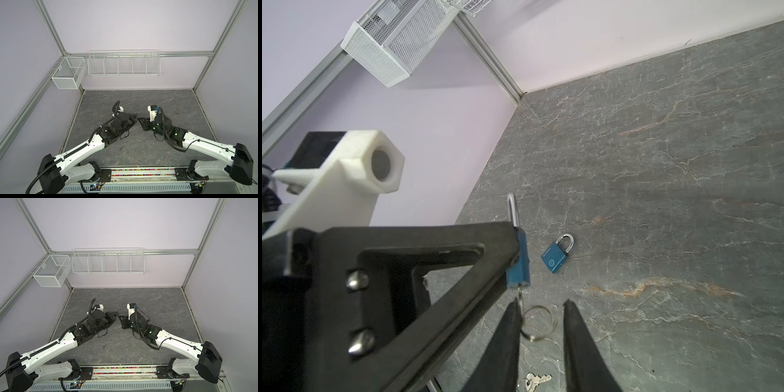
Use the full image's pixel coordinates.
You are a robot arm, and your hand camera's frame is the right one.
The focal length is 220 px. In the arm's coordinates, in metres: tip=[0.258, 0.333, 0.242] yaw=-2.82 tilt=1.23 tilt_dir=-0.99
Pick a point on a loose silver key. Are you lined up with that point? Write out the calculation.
Loose silver key: at (536, 378)
Going straight down, the gripper lands at: (539, 314)
Error right in the image ~ -0.167 m
Error up in the image ~ -0.021 m
Image right, in the arm's axes = (cos(yaw), sin(yaw)) = (cos(-2.82), sin(-2.82)) = (-0.949, -0.316)
Image up, in the arm's axes = (-sin(yaw), cos(yaw)) = (0.316, -0.949)
Move = error right * image right + error up * image up = -0.167 * (-0.949, -0.316) + (-0.021) * (0.316, -0.949) = (0.152, 0.073) m
Target = tip + move = (0.258, 0.333) + (0.152, 0.073) = (0.410, 0.406) m
Distance to move = sqrt(0.152**2 + 0.073**2) = 0.169 m
Lined up (within 0.02 m)? 0.169 >= 0.02, so no
